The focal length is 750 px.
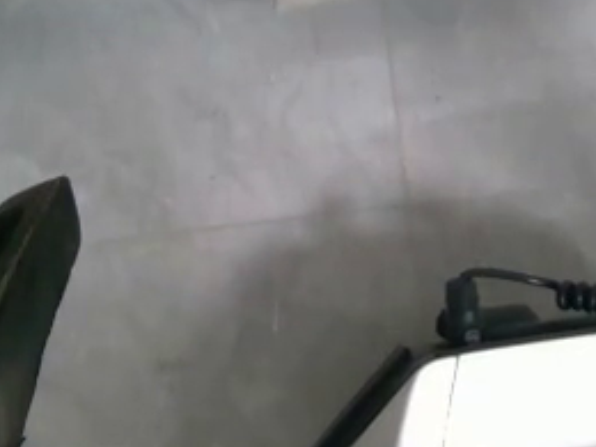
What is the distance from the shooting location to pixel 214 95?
30.19 inches

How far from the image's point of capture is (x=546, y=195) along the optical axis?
778 mm

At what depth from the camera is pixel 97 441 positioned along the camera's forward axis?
74.4cm

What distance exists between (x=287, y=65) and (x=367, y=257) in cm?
21.4

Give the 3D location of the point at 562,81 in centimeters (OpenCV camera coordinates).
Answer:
(28.0, -15.0, 78.6)

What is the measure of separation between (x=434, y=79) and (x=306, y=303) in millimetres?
269

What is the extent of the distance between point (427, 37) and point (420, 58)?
0.023 metres

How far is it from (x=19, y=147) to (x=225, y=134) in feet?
0.682

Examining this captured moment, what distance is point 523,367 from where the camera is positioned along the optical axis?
0.506 meters

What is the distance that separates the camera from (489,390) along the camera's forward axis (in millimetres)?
506

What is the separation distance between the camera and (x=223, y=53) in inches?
30.24

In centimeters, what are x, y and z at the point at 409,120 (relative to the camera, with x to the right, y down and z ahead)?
(11.5, -10.7, 77.6)

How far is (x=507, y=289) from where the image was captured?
75.6cm

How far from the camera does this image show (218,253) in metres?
0.758

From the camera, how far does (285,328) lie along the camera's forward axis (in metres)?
0.757

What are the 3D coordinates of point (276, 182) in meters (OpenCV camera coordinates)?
(-0.022, -0.042, 0.767)

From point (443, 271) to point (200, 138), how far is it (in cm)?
28.4

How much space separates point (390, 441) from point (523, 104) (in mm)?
427
